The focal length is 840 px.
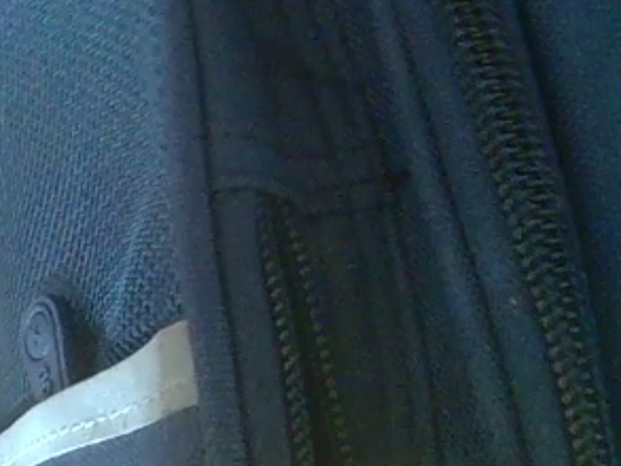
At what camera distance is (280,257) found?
0.092 m

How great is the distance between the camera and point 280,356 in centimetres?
9.1

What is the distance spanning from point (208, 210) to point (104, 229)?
0.027m

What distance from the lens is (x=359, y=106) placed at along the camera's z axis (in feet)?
0.330

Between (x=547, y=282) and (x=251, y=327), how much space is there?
1.27 inches

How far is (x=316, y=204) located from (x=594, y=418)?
38 mm

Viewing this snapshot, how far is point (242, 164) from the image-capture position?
0.304ft

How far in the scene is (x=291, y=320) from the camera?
9.2 centimetres

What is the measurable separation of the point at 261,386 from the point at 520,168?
0.120ft

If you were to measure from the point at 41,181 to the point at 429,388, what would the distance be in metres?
0.066

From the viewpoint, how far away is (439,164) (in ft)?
0.315

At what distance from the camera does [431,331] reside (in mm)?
98

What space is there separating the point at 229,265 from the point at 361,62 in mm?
29

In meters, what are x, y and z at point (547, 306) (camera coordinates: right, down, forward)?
(0.025, 0.008, 0.094)

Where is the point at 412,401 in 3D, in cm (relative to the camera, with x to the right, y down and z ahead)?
(1.1, 1.9, 9.8)

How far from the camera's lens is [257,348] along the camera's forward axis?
0.090 m

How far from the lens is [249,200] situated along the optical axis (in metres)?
0.092

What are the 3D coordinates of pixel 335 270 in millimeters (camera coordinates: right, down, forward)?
(3, 4, 96)
